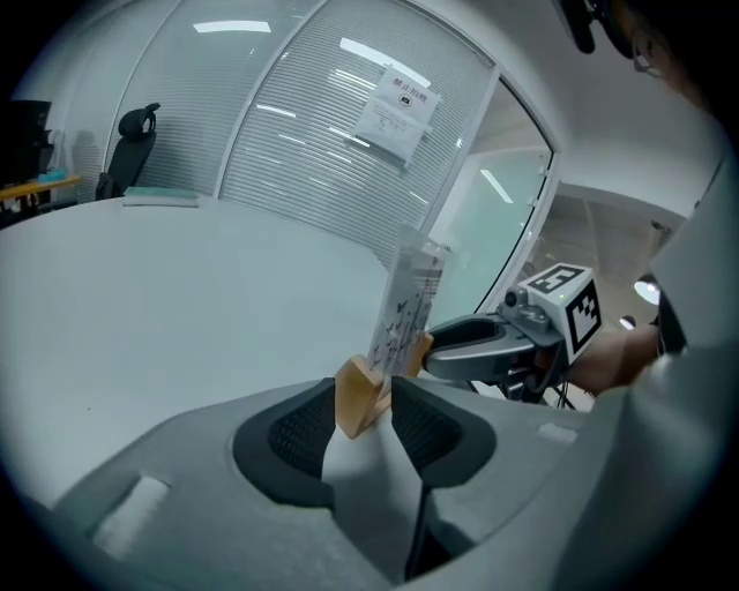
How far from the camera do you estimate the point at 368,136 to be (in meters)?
0.668

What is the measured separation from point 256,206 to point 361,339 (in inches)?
34.34

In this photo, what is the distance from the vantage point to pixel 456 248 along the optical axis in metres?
1.794

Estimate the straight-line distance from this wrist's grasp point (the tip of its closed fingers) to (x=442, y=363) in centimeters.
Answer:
6.7

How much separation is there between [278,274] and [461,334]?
309 millimetres

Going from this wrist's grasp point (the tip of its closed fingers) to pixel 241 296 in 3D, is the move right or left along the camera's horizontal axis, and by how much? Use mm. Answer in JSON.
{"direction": "left", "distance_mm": 179}

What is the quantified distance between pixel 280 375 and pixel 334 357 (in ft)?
0.216

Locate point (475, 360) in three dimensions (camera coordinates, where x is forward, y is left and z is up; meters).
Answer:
(0.136, -0.096, -0.060)

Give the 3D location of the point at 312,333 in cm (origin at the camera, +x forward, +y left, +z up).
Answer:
(21.1, 7.0, -5.0)

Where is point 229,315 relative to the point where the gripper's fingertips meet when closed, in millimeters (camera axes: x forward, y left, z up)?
(59, 167, 28)

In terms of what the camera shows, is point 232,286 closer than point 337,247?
Yes

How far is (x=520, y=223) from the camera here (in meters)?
1.179

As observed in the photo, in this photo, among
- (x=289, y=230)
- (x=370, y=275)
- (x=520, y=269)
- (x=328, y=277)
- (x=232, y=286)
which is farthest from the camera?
(x=520, y=269)

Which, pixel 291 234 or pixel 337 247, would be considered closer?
pixel 291 234

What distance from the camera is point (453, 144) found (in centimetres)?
74.8

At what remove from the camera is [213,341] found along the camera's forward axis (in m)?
0.132

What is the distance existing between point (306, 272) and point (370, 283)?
0.165m

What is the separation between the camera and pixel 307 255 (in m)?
0.436

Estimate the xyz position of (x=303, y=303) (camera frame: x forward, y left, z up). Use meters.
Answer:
(0.259, 0.099, -0.014)

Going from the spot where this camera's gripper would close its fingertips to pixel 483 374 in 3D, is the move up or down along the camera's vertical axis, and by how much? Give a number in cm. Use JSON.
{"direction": "down", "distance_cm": 2.2}

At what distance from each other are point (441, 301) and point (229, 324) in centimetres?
192.7

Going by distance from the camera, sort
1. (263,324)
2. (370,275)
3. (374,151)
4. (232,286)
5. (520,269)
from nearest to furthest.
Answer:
1. (263,324)
2. (232,286)
3. (370,275)
4. (374,151)
5. (520,269)

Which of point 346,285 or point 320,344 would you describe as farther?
point 346,285

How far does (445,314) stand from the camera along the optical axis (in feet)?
5.711

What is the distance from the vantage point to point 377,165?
75.3cm

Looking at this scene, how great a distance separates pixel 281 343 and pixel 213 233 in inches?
14.25

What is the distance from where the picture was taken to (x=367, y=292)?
39.0 centimetres
